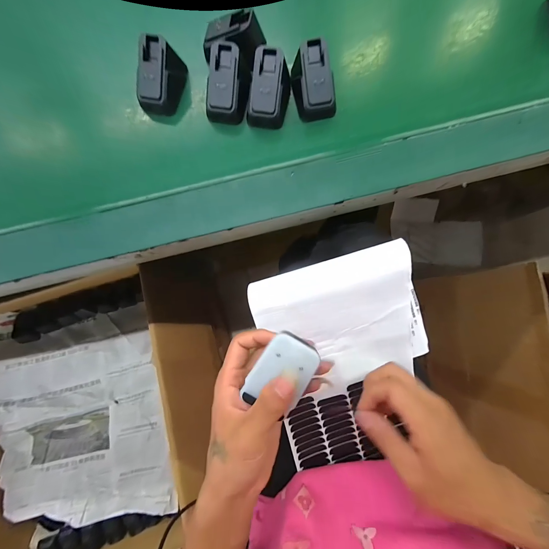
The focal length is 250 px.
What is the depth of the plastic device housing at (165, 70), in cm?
28.0
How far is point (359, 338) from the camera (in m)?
0.275
